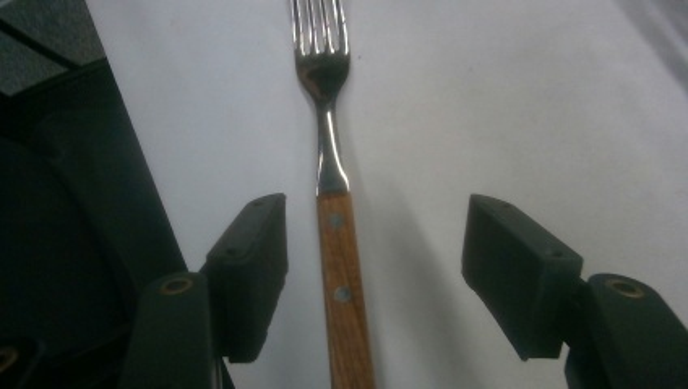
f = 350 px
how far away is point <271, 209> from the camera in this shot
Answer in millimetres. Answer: About 93 mm.
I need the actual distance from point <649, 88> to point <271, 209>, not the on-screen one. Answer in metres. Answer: About 0.157 m.
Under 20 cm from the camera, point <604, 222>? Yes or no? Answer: Yes.
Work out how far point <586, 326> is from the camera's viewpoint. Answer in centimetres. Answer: About 6.2 cm.
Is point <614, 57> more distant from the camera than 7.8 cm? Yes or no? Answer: Yes.
